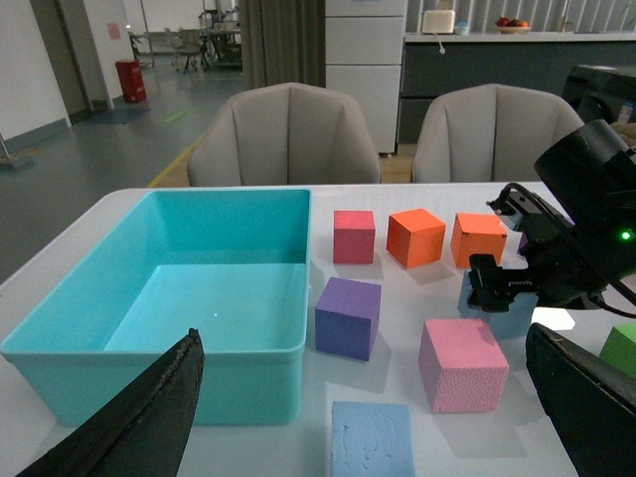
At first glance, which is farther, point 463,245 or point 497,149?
point 497,149

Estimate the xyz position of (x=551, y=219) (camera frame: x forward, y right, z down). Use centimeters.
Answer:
(34.7, 20.5, -2.2)

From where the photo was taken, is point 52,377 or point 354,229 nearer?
point 52,377

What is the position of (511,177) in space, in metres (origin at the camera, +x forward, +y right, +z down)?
(1.010, 0.494, -0.171)

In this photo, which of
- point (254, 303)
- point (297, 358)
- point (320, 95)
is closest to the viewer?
point (297, 358)

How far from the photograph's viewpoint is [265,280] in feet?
1.80

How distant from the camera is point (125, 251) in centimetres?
48.4

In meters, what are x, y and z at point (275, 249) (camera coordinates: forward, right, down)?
(0.603, -0.064, 0.009)

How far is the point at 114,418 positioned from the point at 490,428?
0.37 m

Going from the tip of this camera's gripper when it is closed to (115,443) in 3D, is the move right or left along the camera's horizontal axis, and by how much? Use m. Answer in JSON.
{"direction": "left", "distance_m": 0.042}

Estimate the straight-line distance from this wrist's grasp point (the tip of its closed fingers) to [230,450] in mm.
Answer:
294

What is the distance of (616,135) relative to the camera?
309mm

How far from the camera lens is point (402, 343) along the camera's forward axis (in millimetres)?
446

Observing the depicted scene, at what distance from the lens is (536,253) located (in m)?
0.38

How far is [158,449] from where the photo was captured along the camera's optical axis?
7.7 centimetres

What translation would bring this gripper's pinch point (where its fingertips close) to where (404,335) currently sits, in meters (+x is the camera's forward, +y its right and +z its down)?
(0.355, 0.091, 0.084)

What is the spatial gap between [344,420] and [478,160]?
2.907ft

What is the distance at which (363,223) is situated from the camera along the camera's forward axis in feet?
1.85

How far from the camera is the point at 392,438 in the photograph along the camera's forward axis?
0.28 meters

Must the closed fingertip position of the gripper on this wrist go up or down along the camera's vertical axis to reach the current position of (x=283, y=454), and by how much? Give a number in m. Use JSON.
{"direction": "down", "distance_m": 0.157}

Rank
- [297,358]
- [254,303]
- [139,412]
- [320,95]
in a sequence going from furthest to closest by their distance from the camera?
[320,95], [254,303], [297,358], [139,412]

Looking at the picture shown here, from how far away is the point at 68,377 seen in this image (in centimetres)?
31.1

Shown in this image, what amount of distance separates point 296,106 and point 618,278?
2.733 ft

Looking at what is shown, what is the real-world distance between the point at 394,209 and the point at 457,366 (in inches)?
17.88

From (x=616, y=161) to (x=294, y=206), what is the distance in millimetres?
376

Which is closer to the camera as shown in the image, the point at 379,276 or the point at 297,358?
the point at 297,358

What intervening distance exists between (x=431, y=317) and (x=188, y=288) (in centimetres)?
32.0
